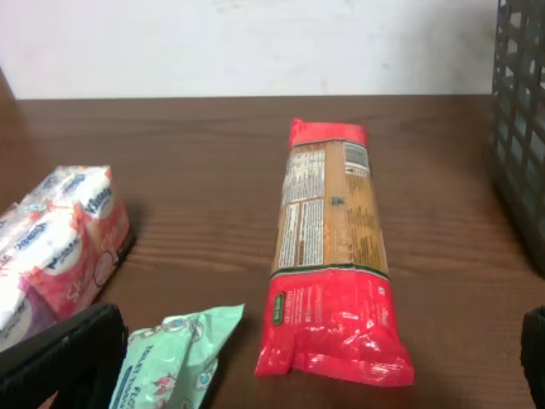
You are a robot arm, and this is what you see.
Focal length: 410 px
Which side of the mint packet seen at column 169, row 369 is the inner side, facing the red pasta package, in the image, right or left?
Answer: Right.
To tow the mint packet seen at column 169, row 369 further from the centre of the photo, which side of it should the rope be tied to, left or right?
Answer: Left.
